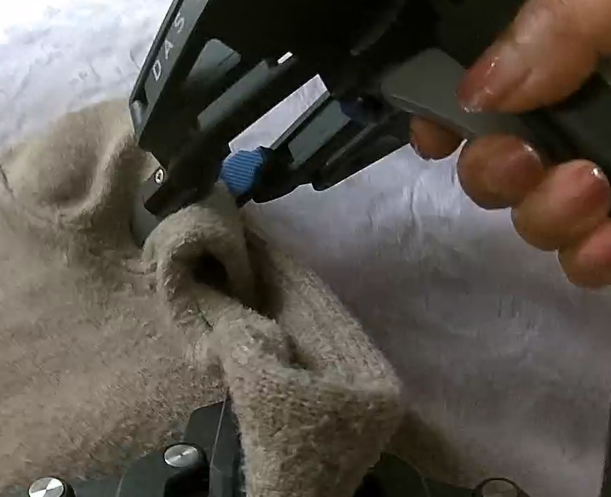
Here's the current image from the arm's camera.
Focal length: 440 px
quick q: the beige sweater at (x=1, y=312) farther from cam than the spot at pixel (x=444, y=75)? yep
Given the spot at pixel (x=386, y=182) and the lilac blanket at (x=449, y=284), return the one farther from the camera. spot at pixel (x=386, y=182)
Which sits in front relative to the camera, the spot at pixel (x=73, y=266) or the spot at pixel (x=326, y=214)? spot at pixel (x=73, y=266)
